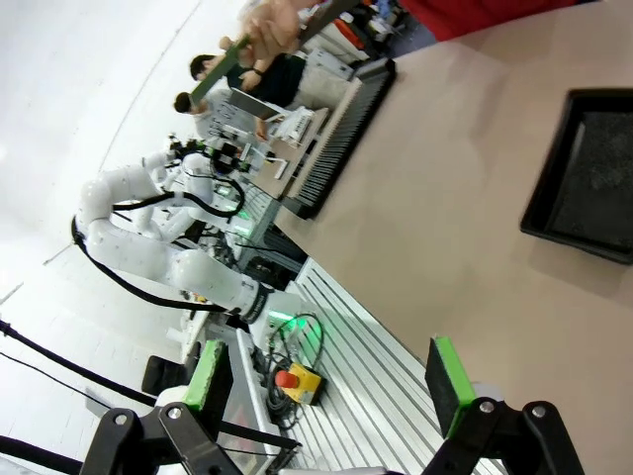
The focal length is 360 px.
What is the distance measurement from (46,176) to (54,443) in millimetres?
3961

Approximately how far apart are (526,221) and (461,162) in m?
0.197

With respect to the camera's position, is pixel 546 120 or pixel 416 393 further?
pixel 416 393

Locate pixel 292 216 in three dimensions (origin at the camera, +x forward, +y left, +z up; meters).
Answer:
(1.046, 0.074, 0.087)

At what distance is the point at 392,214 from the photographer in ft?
1.951

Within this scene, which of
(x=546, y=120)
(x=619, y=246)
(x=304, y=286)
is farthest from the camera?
(x=304, y=286)

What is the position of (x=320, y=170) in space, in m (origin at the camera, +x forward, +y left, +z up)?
(0.937, -0.009, 0.200)

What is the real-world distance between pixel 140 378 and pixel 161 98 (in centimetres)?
371.7

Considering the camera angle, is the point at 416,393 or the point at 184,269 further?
the point at 184,269

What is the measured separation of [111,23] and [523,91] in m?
5.462

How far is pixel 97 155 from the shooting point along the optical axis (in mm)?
4366

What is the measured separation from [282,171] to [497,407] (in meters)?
2.048

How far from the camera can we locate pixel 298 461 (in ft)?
2.360

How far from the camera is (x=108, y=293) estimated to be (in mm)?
4282

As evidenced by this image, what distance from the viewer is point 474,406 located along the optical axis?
0.091 meters

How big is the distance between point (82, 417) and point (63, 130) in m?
3.938

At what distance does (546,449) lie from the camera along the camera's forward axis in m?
0.069

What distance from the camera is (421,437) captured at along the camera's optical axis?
0.495 metres

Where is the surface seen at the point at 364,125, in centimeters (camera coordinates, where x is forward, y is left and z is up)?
(85.4, -11.8, 30.2)

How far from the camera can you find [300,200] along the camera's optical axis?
964mm

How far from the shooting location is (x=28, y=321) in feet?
8.925

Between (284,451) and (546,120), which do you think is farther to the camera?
(284,451)

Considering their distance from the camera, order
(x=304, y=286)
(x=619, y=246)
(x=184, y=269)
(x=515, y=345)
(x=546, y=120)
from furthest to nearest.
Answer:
(x=304, y=286), (x=184, y=269), (x=546, y=120), (x=515, y=345), (x=619, y=246)
